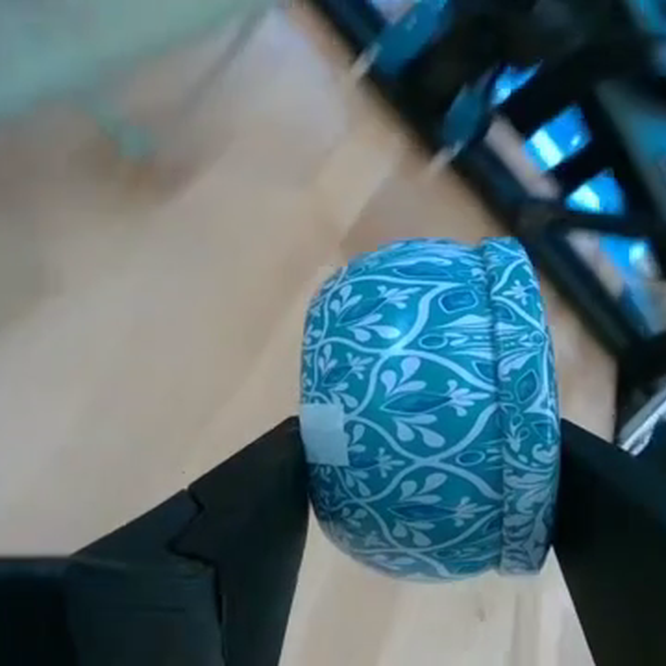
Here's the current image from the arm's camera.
Q1. Does the blue patterned candle stick holder have a width larger than 4 in?
A1. No.

Q2. Let me know the length of the blue patterned candle stick holder. Answer in inches. Tell me briefly.
A2. It's about 2 in long.

